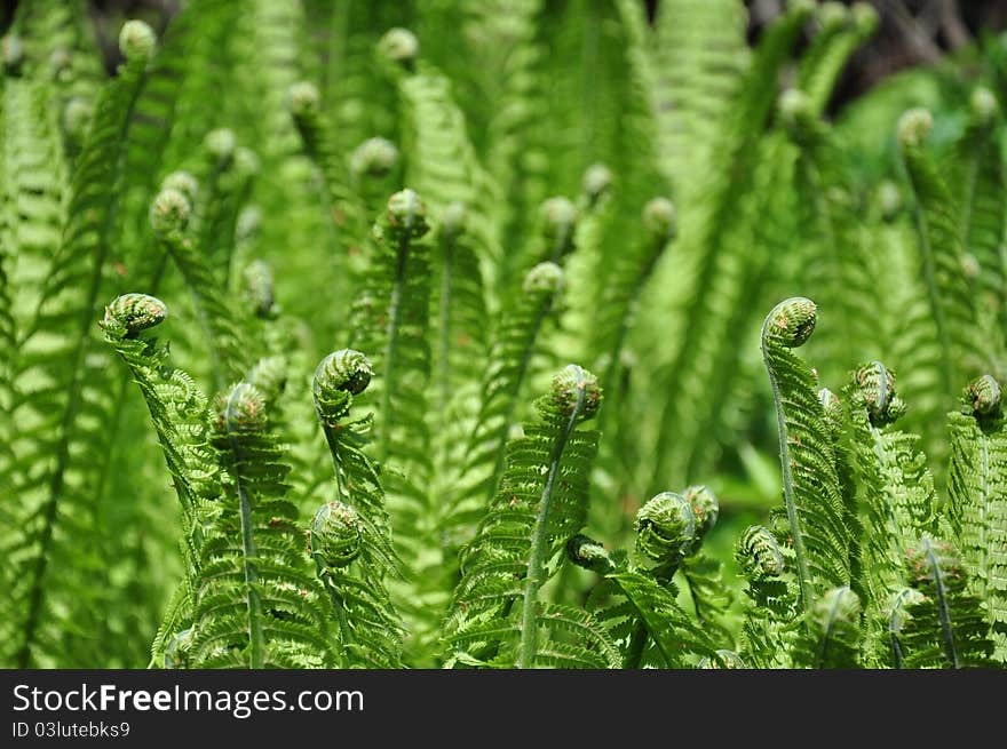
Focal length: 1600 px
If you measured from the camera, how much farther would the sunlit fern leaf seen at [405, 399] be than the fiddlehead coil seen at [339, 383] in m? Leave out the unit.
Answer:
0.242
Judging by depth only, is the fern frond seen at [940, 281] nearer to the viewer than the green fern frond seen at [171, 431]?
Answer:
nope
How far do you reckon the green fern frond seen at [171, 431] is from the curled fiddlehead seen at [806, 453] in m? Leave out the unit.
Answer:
0.356
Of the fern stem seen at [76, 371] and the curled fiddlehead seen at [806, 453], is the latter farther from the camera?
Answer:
nope
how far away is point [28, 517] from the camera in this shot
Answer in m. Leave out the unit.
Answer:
1.127
